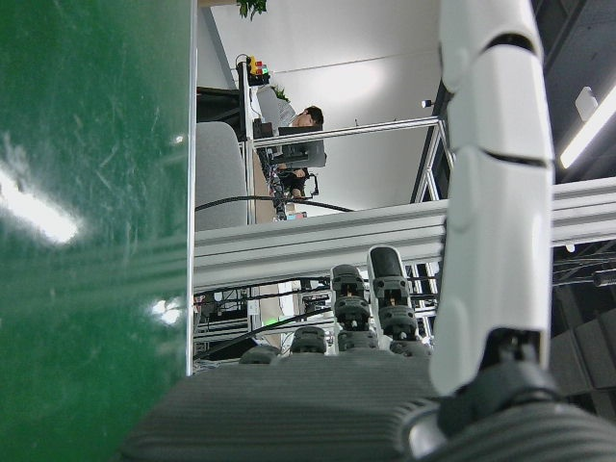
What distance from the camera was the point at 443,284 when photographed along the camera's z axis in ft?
0.230

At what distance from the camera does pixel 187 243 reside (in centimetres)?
33.0

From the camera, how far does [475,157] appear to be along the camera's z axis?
0.069 meters

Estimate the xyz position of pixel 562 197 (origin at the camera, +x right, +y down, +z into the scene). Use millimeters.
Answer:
(274, -40, 482)

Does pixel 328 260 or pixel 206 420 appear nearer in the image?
pixel 206 420

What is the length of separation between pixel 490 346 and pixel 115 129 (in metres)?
0.213

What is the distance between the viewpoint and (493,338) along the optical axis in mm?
63

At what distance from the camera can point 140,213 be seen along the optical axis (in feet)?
0.799

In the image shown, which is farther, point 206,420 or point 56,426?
point 56,426

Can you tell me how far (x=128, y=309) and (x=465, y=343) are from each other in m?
0.186

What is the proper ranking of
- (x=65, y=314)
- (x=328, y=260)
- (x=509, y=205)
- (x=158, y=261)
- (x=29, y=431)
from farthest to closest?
(x=328, y=260) → (x=158, y=261) → (x=65, y=314) → (x=29, y=431) → (x=509, y=205)

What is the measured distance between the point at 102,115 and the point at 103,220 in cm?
5.2

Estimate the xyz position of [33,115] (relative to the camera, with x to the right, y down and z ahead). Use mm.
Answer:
(-94, -40, 152)

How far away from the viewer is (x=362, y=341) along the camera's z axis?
0.214m

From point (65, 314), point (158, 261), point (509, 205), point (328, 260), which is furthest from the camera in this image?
point (328, 260)

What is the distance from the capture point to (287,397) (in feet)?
0.262

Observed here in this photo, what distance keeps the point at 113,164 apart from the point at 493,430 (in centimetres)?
20.6

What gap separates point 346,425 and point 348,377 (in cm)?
1.4

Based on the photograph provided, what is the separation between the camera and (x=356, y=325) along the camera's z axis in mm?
221

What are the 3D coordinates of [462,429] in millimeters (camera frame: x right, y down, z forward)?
(21, 27, 62)

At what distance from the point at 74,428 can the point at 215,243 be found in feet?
1.137

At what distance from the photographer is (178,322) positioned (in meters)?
0.291

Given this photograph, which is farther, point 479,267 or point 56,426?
point 56,426
